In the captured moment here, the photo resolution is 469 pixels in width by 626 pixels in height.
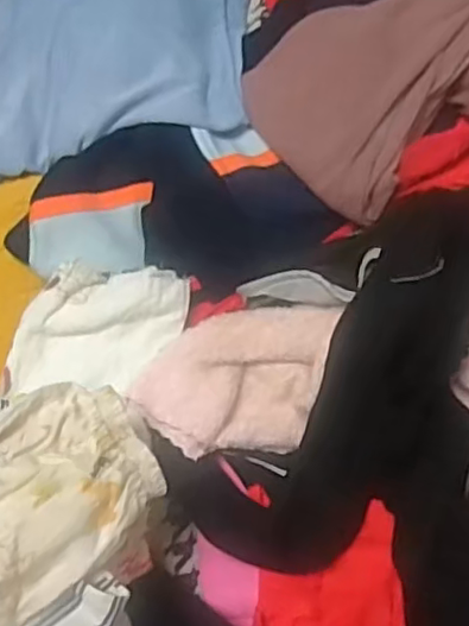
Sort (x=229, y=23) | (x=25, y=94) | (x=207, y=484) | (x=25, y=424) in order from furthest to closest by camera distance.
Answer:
1. (x=229, y=23)
2. (x=25, y=94)
3. (x=207, y=484)
4. (x=25, y=424)

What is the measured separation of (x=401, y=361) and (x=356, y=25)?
0.926ft

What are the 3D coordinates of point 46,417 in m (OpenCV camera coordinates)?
(-0.117, 0.065, 0.455)

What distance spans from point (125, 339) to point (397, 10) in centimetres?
33.9

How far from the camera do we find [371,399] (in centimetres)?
51.3

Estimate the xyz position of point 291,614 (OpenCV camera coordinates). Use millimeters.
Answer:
(40, 211, 518)

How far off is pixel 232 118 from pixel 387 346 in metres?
0.230

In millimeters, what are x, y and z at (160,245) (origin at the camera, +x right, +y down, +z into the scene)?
(-58, -52, 583)

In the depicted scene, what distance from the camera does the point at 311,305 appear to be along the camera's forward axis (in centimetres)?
57.8

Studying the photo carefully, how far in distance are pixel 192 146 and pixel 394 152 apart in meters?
0.149

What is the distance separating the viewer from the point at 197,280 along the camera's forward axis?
58.7 centimetres

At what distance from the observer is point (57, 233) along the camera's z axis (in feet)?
1.897

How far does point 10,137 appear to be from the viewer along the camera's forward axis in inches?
24.86

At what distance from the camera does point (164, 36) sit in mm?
649

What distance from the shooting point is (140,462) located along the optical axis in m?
0.453

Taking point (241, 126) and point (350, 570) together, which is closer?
point (350, 570)

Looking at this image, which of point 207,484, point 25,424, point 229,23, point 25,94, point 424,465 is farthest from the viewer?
point 229,23

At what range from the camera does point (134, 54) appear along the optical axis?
62.8 cm

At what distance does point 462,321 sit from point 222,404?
17.3 cm

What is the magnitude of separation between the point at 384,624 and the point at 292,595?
68mm

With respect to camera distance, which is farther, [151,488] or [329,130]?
[329,130]

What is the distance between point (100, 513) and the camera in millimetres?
416

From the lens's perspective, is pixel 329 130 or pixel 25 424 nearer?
pixel 25 424
